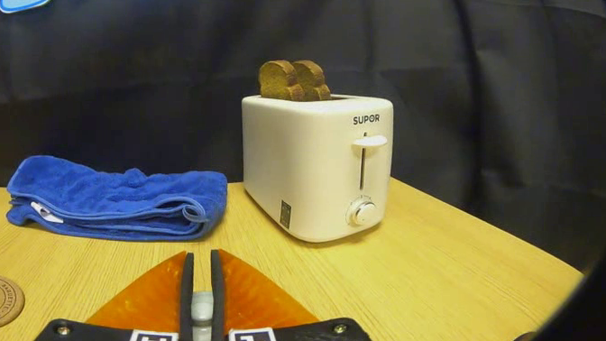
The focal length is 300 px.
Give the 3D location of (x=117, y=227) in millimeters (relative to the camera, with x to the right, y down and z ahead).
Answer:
(-202, 83, 275)

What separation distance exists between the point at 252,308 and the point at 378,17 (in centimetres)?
60.9

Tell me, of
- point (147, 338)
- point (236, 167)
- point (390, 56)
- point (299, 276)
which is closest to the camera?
point (147, 338)

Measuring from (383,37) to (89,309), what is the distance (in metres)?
0.653

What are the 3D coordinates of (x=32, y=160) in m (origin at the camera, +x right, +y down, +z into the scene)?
(-0.392, -0.001, 0.290)

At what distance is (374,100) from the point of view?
12.05 inches

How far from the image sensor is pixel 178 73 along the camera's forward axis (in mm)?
378

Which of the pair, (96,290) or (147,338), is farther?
(96,290)

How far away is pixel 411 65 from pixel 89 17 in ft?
1.914

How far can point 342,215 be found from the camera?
29.9cm

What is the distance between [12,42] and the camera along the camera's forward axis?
0.727 feet

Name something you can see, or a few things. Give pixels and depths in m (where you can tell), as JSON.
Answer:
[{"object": "white toaster", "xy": [319, 167], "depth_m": 0.276}, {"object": "teapot lid", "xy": [202, 310]}, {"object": "folded blue towel", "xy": [116, 200], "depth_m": 0.311}]

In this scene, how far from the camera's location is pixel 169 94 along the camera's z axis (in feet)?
1.258

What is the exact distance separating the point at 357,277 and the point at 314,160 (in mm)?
133

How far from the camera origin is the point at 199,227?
0.985ft

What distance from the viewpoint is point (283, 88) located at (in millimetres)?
332

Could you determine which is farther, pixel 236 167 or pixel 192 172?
pixel 236 167

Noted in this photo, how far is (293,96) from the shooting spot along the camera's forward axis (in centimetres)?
32.2
